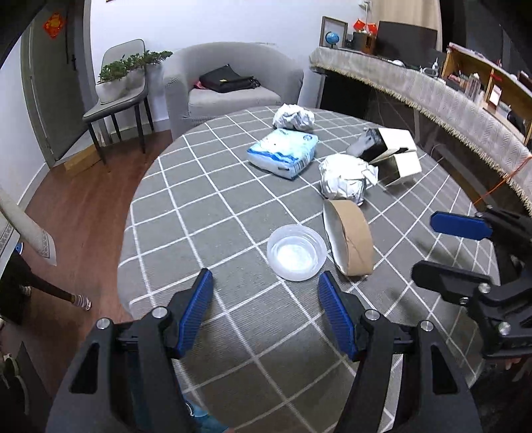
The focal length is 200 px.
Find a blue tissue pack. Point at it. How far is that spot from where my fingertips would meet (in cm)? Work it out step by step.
Where the fingertips would meet: pixel (264, 273), depth: about 13.1 cm
Blue tissue pack: pixel (282, 153), depth: about 19.6 cm
Forward = object depth - fingertip depth = 19.6 - 13.1 = 6.5 cm
Right of the fingertips: about 1.8 cm
Down from the fingertips: about -10.1 cm
Straight-line distance = sqrt(forward^2 + right^2 + down^2) = sqrt(6.5^2 + 1.8^2 + (-10.1)^2) = 12.1 cm
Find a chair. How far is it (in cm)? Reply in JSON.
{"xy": [116, 103], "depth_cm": 78.0}
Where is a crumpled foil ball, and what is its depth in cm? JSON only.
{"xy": [345, 178], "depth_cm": 15.6}
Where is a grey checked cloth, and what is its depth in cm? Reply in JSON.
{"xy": [206, 207], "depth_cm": 16.7}
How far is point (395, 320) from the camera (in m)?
0.109
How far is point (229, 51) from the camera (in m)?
1.015
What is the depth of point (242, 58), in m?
1.045
